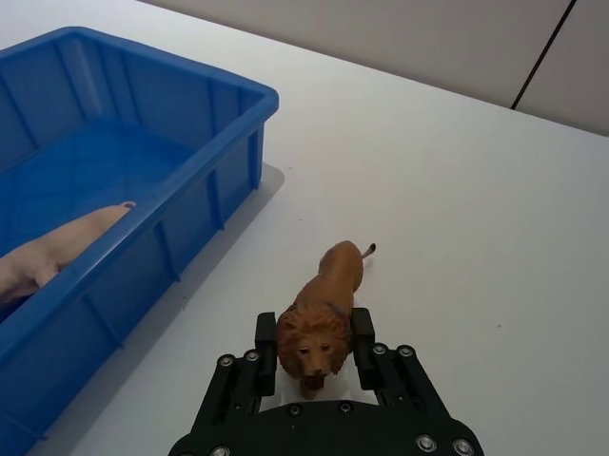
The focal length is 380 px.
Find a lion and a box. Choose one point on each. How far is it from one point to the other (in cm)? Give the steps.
Lion: pixel (318, 318), depth ≈ 15.6 cm
Box: pixel (172, 59), depth ≈ 25.7 cm
Offset in the image plane ≈ 18.3 cm
Depth offset = 25.7 - 15.6 = 10.1 cm
Distance = √(offset in the image plane² + depth offset²) = √(18.3² + 10.1²) = 20.9 cm
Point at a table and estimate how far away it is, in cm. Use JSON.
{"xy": [477, 209], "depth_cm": 29.5}
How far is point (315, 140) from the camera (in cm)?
33.4
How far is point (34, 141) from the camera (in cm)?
27.2
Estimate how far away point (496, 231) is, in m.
0.28
